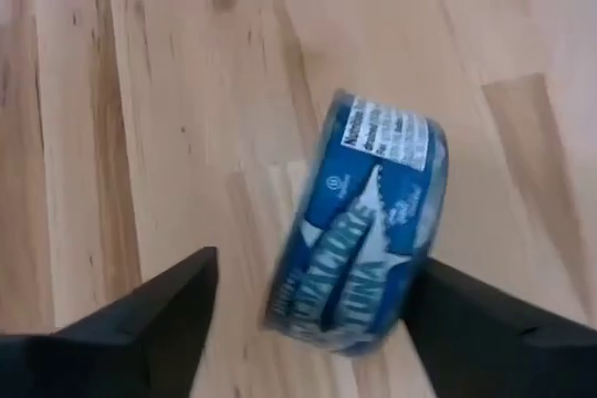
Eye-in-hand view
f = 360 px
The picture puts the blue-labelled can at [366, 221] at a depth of 7.9 cm.
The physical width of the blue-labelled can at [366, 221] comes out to 3.0 cm.
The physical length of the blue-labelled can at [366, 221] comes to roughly 6.3 cm.
